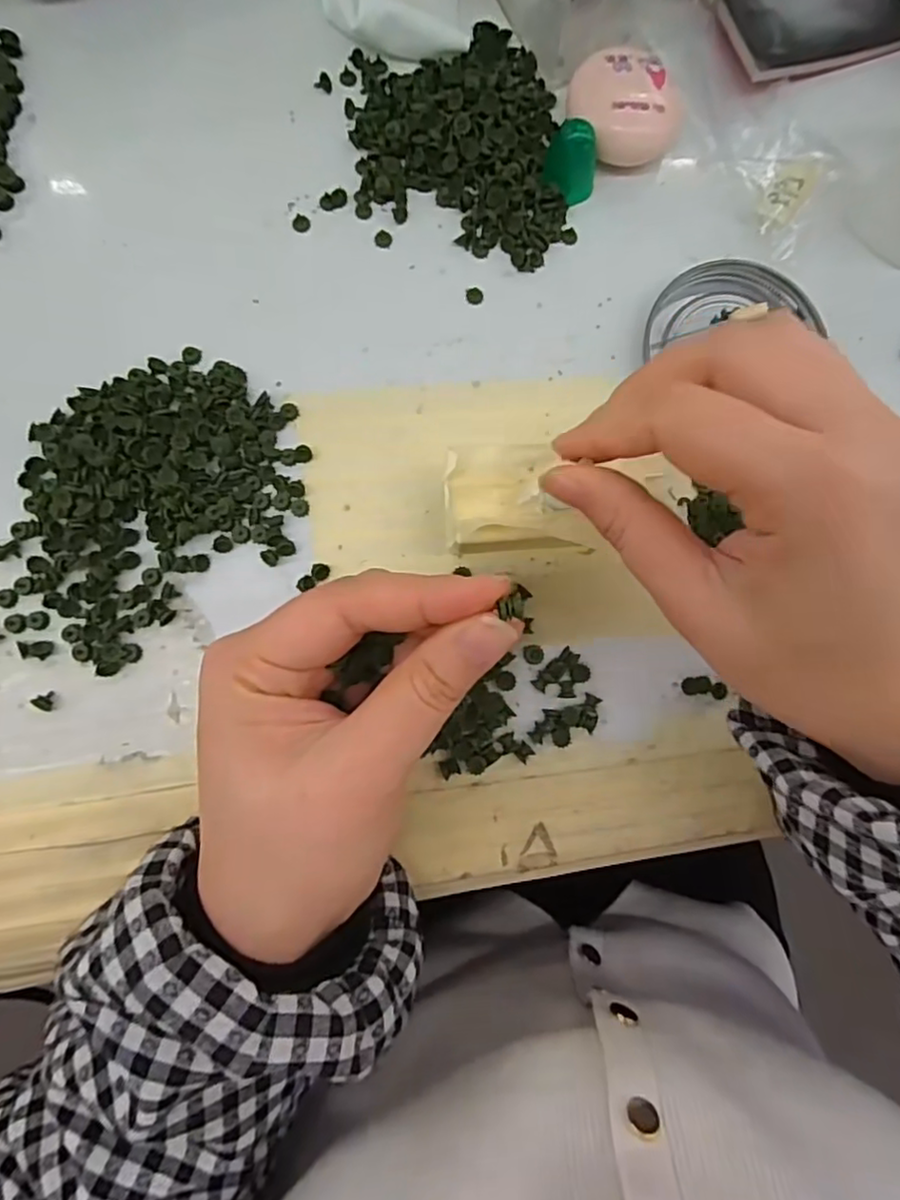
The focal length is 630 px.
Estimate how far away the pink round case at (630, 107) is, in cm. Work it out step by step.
Edge pixels: (625, 46), (625, 169)
Actual size ≈ 5.3 cm
Apparent size = 169 - 46 = 123 px
Distance = focal length × actual size / apparent size = 630 × 5.3 / 123 = 27.1 cm
